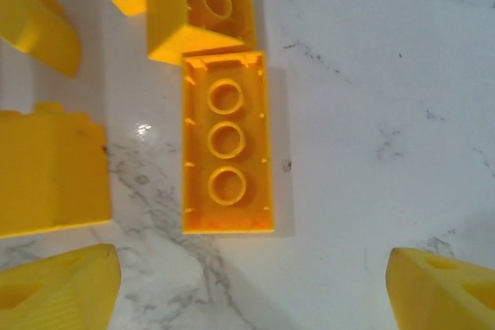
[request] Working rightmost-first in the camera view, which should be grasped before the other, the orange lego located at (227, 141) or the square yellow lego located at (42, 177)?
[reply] the orange lego
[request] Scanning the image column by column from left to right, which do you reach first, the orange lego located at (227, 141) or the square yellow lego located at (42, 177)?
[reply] the square yellow lego
